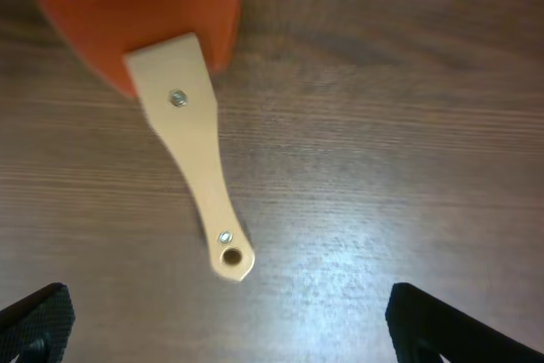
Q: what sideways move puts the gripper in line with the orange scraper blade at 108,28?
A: left by 5.2 centimeters
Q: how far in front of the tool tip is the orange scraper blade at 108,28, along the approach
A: 8.6 centimeters
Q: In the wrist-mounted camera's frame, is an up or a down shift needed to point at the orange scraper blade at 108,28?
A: up
